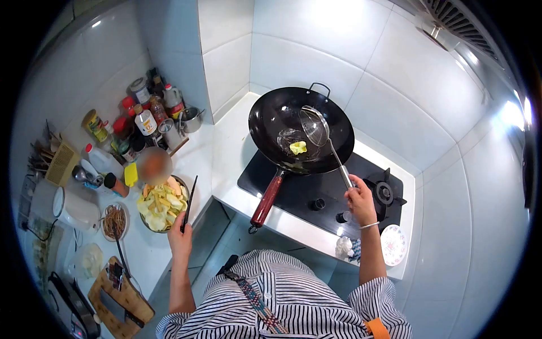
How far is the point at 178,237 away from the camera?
35.1 cm

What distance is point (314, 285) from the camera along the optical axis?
25.0 cm

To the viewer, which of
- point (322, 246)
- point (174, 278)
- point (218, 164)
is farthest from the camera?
point (218, 164)

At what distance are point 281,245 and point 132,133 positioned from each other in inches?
47.22

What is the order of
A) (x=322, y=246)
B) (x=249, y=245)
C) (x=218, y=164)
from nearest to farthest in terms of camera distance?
1. (x=322, y=246)
2. (x=218, y=164)
3. (x=249, y=245)

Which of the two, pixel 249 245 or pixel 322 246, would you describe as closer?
pixel 322 246

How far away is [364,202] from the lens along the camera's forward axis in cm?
35.1

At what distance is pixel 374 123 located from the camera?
708mm

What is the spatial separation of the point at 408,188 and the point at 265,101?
0.878 m

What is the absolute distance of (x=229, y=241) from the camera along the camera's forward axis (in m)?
1.224

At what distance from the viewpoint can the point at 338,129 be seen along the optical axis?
0.562 m

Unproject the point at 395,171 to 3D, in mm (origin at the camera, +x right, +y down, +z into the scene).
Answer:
(703, 13, 806)

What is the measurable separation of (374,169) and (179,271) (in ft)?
2.922

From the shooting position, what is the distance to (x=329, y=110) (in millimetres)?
643

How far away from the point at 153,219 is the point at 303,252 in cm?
108.2

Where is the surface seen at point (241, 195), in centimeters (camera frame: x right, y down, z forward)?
(-11.6, 9.7, 63.5)

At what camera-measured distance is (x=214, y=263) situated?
1.133 meters

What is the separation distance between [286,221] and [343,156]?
30.4 cm

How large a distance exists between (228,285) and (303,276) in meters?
0.141

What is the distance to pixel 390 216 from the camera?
2.113 ft

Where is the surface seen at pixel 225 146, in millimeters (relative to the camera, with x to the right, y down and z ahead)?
(-206, -99, 735)

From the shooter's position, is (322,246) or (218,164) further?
(218,164)
